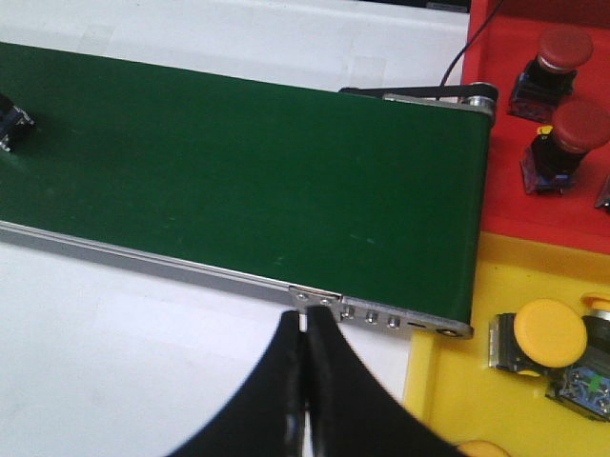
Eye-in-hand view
If the camera had to face the red pushbutton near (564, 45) squarely, which way would it rotate, right or left?
right
Suppose the photo fades out column by column, beginning on the left. Is the red pushbutton gone before the middle of the picture?
no
Cropping in from just one edge, from which edge, top or bottom, would the yellow button near (549, 328) survive longer than the red pushbutton?
top
